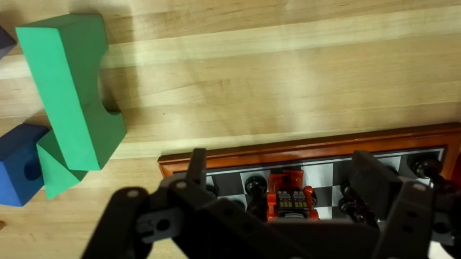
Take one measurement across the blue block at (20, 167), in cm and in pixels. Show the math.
Physical size ≈ 10.6 cm
Edges: (17, 206), (25, 123)
Size in the image = √((25 − 17)² + (206 − 123)²) = 83 px
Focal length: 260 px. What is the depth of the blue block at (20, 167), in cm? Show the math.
Depth = focal length × physical size / size in the image = 260 × 10.6 / 83 = 33.2 cm
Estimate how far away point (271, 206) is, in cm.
29.6
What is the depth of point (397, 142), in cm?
32.2
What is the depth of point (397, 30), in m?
0.265
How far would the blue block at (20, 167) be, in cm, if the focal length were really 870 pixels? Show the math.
Depth = focal length × physical size / size in the image = 870 × 10.6 / 83 = 111.1 cm
